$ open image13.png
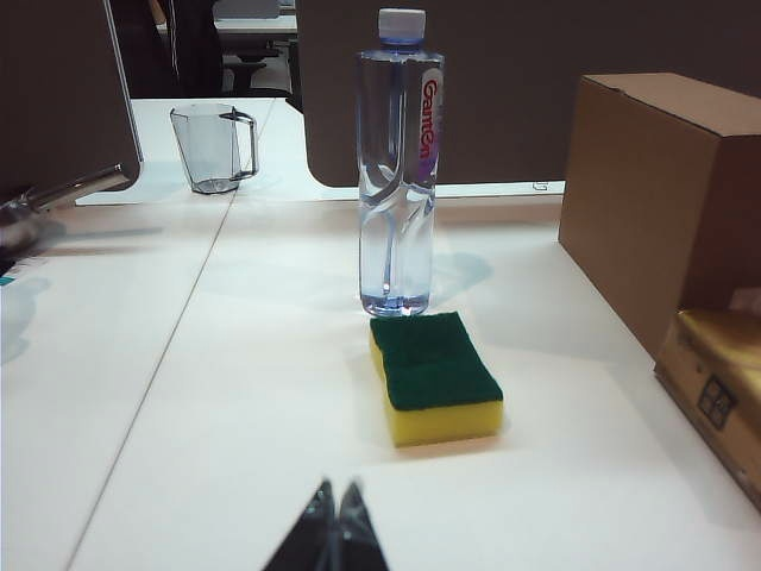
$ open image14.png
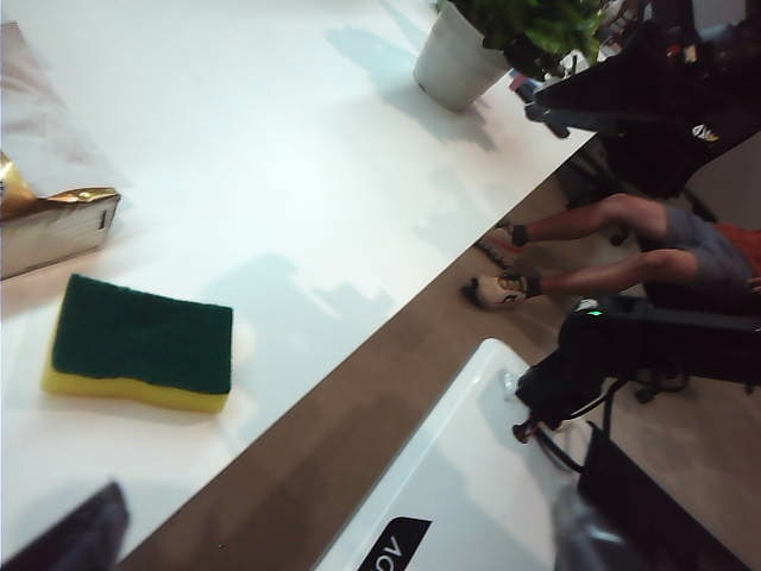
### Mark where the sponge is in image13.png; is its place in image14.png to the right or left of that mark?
left

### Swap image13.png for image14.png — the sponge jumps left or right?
left

